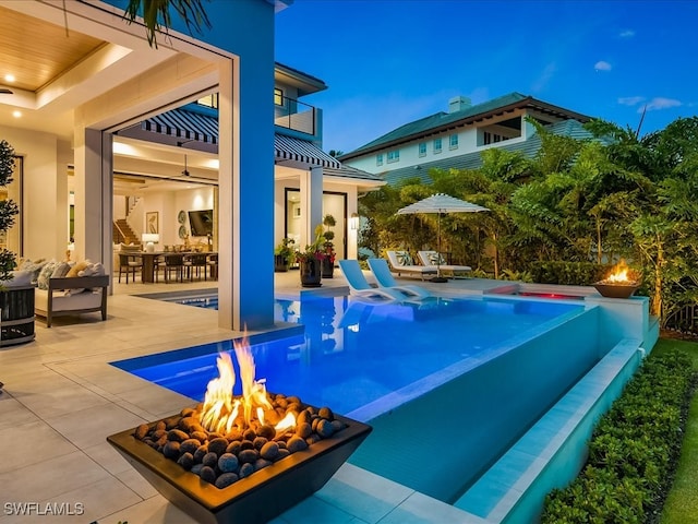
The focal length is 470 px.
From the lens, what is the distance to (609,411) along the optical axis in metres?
6.23

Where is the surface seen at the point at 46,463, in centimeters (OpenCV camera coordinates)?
(-194, 129, 303)

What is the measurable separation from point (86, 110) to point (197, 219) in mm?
10931

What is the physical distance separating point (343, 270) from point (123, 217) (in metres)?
20.7

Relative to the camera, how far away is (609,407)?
6.32 m

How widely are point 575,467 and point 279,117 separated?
1696 cm

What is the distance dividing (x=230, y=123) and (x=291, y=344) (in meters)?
3.65

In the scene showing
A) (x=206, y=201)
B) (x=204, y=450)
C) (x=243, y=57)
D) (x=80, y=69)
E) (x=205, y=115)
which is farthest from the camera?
(x=206, y=201)

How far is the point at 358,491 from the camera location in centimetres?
261

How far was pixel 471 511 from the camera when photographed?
3.23 meters

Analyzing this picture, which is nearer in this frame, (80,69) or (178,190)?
(80,69)

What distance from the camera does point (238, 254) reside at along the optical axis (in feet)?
24.7

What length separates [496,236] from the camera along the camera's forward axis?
54.5 feet

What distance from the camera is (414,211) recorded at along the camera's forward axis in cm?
1529

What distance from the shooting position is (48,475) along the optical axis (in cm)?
287

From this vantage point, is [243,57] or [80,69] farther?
[80,69]

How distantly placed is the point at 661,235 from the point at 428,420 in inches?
374

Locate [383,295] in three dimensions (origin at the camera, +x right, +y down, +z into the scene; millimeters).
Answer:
(884, 856, 12180)

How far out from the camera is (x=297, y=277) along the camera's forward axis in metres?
17.3

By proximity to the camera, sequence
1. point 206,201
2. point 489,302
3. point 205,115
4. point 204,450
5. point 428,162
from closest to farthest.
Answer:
1. point 204,450
2. point 489,302
3. point 205,115
4. point 206,201
5. point 428,162

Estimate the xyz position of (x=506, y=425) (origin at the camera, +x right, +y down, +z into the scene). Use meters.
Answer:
(1.89, 1.95, 5.66)

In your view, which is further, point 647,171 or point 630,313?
point 647,171

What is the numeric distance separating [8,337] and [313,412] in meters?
5.83
